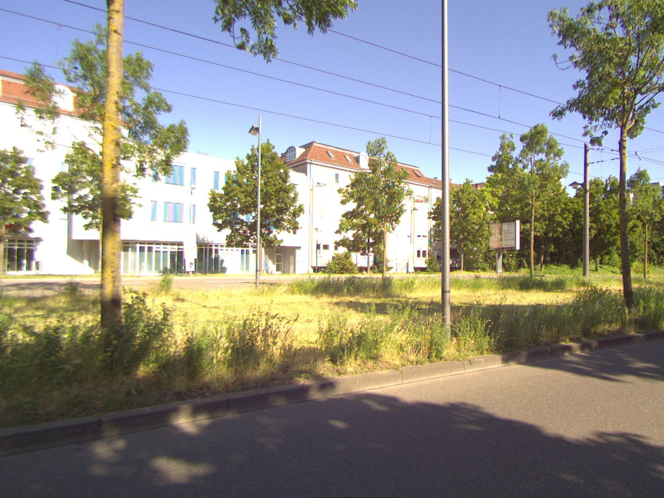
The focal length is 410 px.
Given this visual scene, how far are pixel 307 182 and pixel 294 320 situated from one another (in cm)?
4191

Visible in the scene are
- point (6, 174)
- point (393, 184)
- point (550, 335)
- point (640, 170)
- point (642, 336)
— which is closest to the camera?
point (550, 335)

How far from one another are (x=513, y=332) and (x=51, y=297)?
11.8 m

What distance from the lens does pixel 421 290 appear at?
615 inches

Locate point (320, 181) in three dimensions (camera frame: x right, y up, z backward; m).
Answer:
(-1.37, 7.82, -50.01)

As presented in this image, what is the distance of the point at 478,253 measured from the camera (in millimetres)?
44841

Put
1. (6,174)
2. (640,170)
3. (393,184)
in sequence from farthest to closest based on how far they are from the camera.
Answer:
1. (6,174)
2. (640,170)
3. (393,184)

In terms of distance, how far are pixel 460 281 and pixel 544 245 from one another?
31.3 metres

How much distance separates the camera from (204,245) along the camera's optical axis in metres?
40.1

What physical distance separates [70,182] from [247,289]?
68.7ft

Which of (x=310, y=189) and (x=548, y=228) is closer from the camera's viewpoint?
(x=548, y=228)

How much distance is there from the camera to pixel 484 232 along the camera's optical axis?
4041cm

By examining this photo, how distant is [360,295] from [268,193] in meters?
18.6

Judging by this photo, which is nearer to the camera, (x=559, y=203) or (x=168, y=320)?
(x=168, y=320)

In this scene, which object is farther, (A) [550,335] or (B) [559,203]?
(B) [559,203]

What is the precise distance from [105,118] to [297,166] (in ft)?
152

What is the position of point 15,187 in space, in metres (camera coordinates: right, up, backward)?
(-22.75, 4.24, -31.09)

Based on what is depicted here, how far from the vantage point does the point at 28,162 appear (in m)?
31.0

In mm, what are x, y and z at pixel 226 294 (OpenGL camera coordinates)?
(-3335, -1410, -13266)

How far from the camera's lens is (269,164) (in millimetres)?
31946

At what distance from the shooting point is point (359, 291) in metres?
14.7

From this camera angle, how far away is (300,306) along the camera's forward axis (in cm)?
1046

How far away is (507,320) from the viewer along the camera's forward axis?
262 inches
